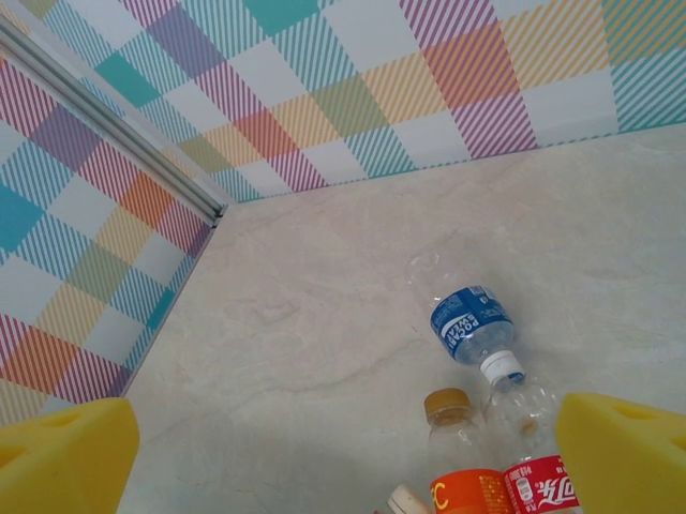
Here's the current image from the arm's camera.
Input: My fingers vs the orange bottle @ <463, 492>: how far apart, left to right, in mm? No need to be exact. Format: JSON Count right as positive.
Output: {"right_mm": 89}
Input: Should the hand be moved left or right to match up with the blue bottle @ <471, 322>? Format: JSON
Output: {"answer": "right"}
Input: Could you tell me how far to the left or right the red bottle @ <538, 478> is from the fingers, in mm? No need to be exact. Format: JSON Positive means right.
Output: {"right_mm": 132}
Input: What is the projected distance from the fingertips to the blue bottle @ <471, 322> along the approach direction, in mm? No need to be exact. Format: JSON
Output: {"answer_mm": 241}
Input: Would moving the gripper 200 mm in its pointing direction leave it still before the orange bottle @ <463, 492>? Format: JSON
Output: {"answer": false}
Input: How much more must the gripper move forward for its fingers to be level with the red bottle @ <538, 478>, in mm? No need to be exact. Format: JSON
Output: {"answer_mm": 118}
